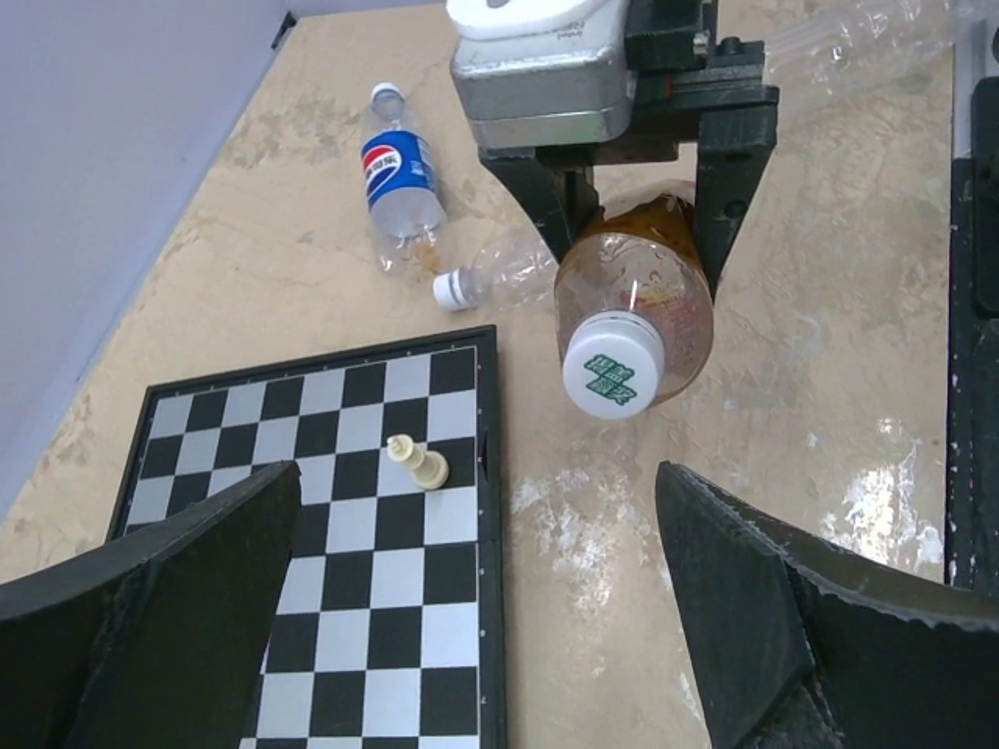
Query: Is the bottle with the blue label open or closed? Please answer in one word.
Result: Closed
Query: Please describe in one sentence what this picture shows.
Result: A robotic gripper holds a plastic bottle above a worn tan surface, with a checkered board bearing a single chess piece and other plastic bottles nearby.
Query: Which way should the end effector shift to line up with the green-printed cap at pixel <609, 376>, left or right?
Result: Right
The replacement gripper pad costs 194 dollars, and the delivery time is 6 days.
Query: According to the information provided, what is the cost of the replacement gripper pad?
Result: 194 dollars
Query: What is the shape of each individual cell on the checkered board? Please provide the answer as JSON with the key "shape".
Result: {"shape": "square"}
